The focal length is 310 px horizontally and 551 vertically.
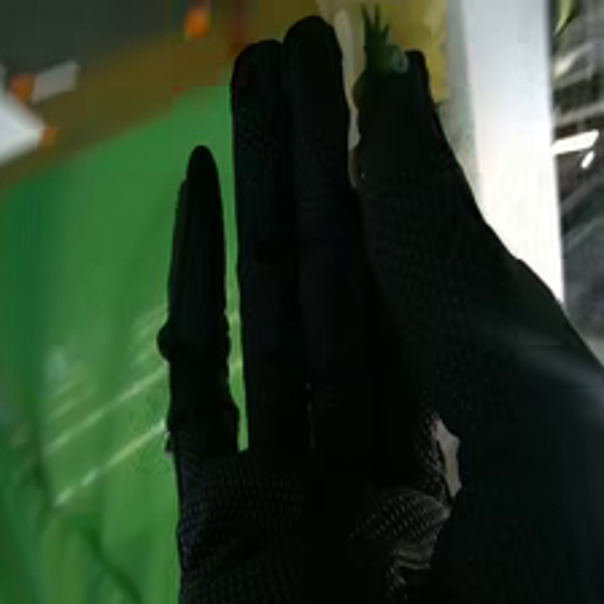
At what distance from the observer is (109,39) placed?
20.5 cm

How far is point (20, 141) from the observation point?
0.817 ft

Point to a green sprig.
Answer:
(384, 49)

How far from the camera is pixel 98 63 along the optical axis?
22.0 cm

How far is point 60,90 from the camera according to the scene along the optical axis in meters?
0.221

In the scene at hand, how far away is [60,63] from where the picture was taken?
7.77 inches

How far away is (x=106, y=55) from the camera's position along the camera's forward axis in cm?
21.7

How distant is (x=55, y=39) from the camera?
0.585ft

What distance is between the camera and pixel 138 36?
0.220 meters
